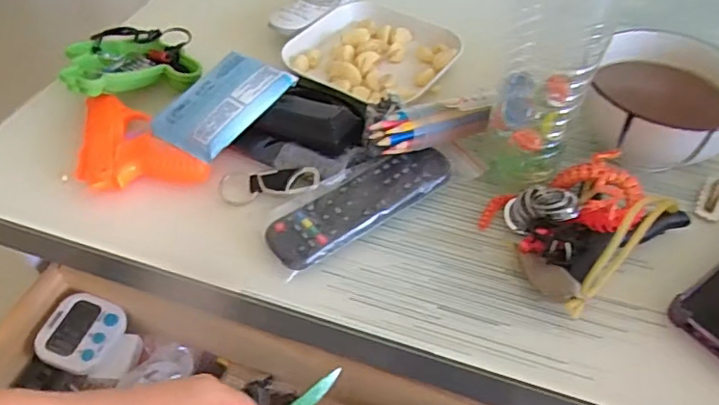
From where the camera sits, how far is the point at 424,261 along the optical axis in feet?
1.315

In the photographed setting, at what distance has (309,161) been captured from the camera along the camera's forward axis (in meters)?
0.436

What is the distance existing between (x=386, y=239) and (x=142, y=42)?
30.8 centimetres

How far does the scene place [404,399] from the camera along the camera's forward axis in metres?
0.505

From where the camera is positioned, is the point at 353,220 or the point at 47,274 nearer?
the point at 353,220

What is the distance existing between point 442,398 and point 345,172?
225 millimetres

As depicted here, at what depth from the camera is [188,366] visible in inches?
21.06

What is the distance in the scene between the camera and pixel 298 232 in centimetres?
38.7

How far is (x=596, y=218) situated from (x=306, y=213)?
201 mm

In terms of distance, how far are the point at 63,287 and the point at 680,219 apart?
54.1cm

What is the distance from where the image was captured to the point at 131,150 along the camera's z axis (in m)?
0.432

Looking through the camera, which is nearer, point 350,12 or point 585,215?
point 585,215

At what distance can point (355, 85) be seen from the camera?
50.4cm

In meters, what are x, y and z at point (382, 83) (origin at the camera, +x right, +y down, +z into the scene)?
(0.021, -0.109, 0.512)

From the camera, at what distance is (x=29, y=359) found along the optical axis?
512mm

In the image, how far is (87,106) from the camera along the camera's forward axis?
0.468m

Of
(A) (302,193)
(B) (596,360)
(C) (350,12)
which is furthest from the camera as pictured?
(C) (350,12)

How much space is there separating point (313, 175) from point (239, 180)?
60mm

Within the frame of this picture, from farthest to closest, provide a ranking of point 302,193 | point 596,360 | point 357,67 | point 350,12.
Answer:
point 350,12 → point 357,67 → point 302,193 → point 596,360

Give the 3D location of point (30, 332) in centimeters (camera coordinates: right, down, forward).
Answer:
(-30.3, 11.9, 51.2)

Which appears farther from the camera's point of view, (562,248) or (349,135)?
(349,135)

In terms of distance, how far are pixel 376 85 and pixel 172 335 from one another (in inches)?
12.63

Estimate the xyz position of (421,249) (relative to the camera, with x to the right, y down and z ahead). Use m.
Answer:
(0.045, 0.034, 0.406)
